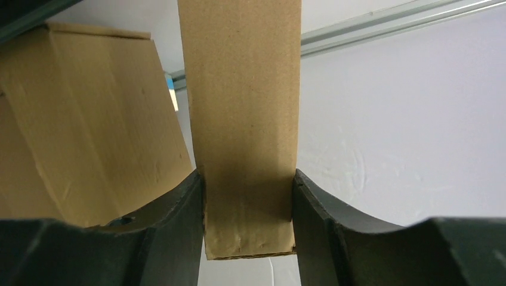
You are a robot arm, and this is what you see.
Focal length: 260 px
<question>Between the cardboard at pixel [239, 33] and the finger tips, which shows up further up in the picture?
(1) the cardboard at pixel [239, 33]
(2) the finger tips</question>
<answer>1</answer>
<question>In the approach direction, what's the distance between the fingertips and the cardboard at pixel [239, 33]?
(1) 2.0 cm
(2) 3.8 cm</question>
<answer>1</answer>
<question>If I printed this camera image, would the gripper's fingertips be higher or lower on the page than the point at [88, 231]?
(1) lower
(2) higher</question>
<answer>2</answer>
